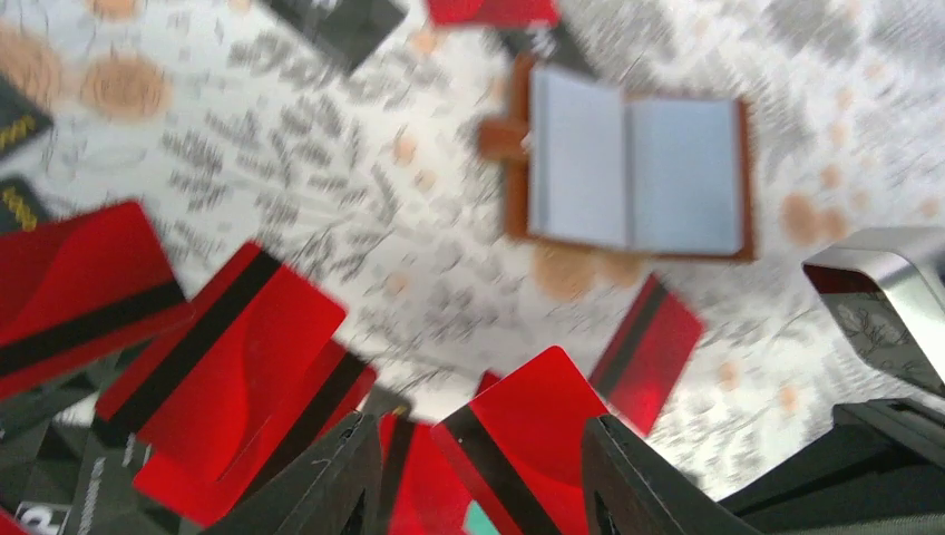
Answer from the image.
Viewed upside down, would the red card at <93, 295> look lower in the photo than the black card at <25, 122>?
no
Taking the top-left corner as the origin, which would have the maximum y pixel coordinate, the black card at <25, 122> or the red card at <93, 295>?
the red card
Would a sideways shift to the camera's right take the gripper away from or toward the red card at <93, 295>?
away from
